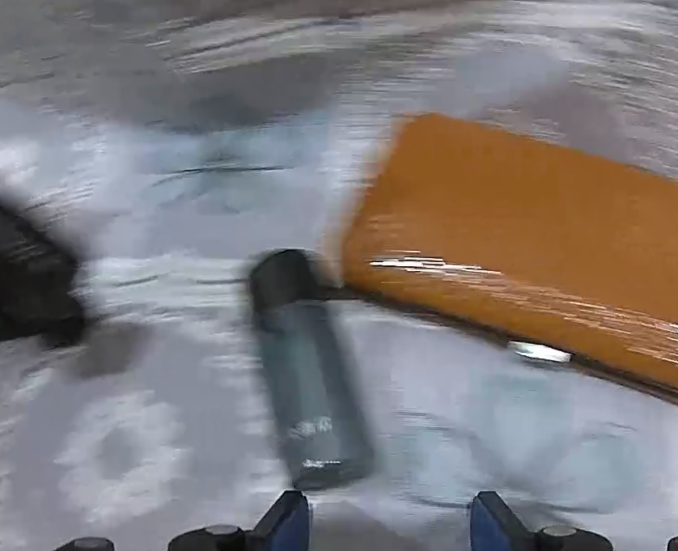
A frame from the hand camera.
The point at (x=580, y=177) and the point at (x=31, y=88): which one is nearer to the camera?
the point at (x=580, y=177)

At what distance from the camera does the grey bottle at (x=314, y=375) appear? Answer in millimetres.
about 174mm

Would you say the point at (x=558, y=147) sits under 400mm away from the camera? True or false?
true

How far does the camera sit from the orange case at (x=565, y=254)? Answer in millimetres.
about 179mm

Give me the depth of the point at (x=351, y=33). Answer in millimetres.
about 201mm

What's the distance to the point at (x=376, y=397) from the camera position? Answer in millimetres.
about 180mm

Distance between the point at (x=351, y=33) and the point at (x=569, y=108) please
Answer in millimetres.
about 78mm

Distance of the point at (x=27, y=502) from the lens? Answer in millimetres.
about 169mm

